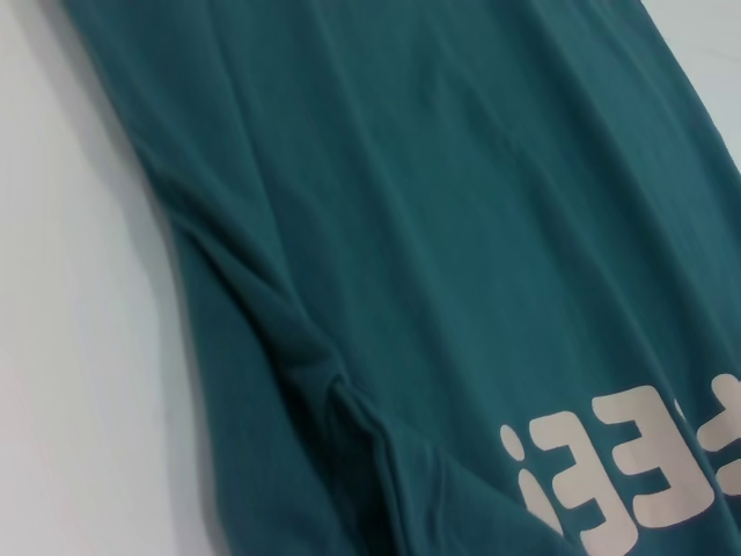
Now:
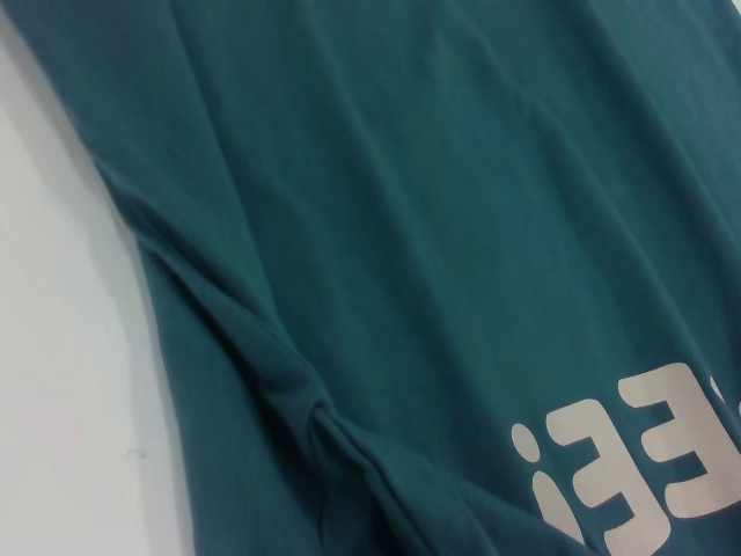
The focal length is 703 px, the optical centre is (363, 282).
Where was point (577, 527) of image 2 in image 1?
[557, 522]
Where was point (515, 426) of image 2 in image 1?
[503, 427]
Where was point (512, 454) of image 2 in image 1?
[500, 451]
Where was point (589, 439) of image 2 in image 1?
[567, 447]
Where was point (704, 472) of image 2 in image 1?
[668, 486]
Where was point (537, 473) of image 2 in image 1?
[522, 470]
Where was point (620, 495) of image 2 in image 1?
[593, 500]
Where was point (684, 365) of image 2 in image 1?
[652, 388]
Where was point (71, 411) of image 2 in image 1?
[104, 367]
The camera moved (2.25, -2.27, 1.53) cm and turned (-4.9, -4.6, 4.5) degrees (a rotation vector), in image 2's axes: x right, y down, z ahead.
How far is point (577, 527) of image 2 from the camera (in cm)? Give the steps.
In image 1: (557, 522)
Lens distortion: small
Corrected for the turn = (557, 522) rotated by (4.9, 4.6, -4.5) degrees = (630, 444)
Disparity in y = 444 - 527 = -83 px
Pixels from centre = 444 - 282 = 162 px
Depth = (focal length × move down - pixels from centre × move ahead) / disparity = (703 × (-2.27) - 162 × 1.53) / (-83) = (-1595.81 - 247.86) / (-83) = -1843.67 / (-83) = 22.2 cm
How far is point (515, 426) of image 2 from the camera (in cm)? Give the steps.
In image 1: (503, 427)
Lens distortion: small
Corrected for the turn = (503, 427) rotated by (4.9, 4.6, -4.5) degrees = (569, 354)
Disparity in y = 354 - 426 = -72 px
Pixels from centre = 354 - 282 = 72 px
Depth = (focal length × move down - pixels from centre × move ahead) / disparity = (703 × (-2.27) - 72 × 1.53) / (-72) = (-1595.81 - 110.16) / (-72) = -1705.97 / (-72) = 23.7 cm
